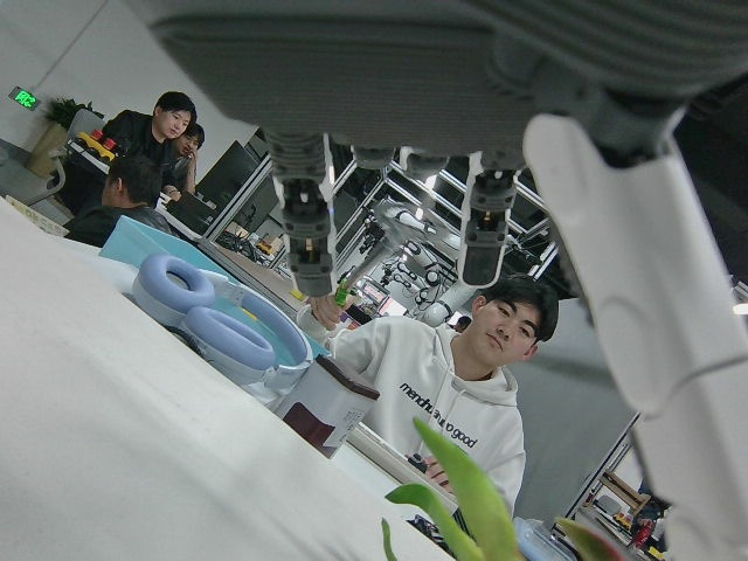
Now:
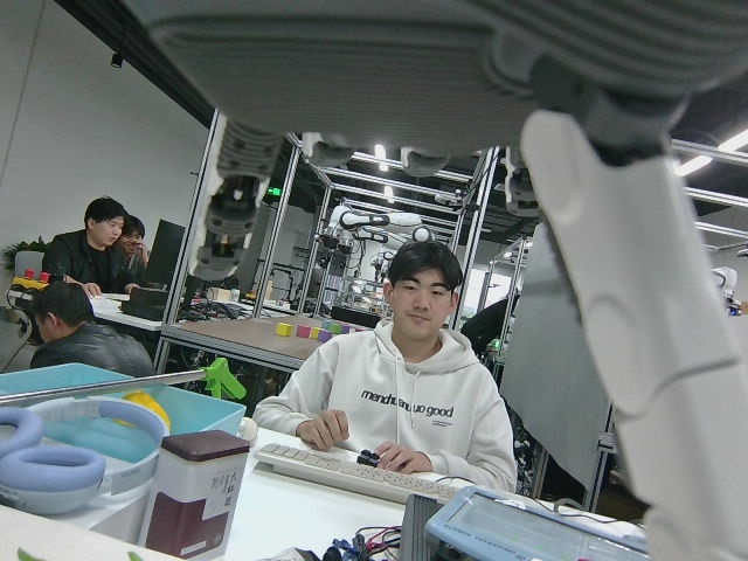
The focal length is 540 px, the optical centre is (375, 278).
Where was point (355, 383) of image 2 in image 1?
[401, 372]
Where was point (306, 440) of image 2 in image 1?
hidden
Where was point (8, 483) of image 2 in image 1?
[201, 334]
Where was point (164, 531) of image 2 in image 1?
hidden
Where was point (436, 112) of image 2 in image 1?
on the gripper
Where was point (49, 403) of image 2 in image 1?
[210, 274]
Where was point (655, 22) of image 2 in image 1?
on the gripper
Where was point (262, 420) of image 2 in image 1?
hidden
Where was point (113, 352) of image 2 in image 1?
hidden
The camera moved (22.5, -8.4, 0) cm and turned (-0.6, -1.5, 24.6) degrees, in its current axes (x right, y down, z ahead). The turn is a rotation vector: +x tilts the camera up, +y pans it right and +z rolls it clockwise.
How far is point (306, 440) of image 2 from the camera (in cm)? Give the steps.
Match in image 1: hidden, so can't triangulate
Depth ~ 112.5 cm
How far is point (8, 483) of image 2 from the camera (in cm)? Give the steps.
Match in image 1: (201, 334)
Lens distortion: small
With the camera's turn undone = (201, 334) rotated by (0.6, 1.5, -24.6) degrees = (254, 392)
Parallax in x = 254 - 8 = 246 px
Pixels from centre = 254 - 375 = -121 px
Depth = (focal length * move right - pixels from centre * move ahead) / parallax = (540 * 22.5 - (-121) * 0) / 246 = (12150 - 0) / 246 = 12150 / 246 = 49.4 cm
